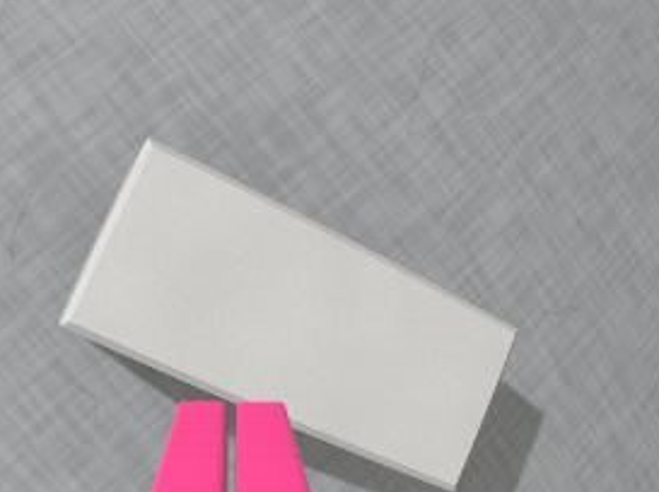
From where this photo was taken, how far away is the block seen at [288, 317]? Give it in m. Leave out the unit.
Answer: 0.108
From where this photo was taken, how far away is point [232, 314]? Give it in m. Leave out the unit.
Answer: 0.105
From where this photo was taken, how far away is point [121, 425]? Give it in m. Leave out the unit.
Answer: 0.131
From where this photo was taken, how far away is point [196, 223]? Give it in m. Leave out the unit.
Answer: 0.104
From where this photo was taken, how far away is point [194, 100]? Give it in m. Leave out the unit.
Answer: 0.141
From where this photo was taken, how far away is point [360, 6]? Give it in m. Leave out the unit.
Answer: 0.156
